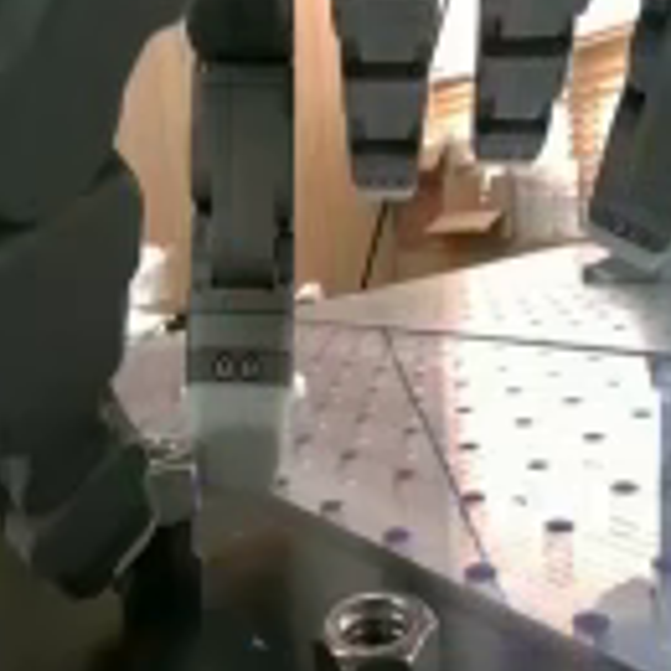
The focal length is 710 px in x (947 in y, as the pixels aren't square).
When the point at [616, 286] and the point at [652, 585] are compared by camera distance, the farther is the point at [616, 286].
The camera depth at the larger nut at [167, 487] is 127 mm.
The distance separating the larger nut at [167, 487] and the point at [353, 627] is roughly 56 mm.
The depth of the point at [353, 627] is 82 mm.
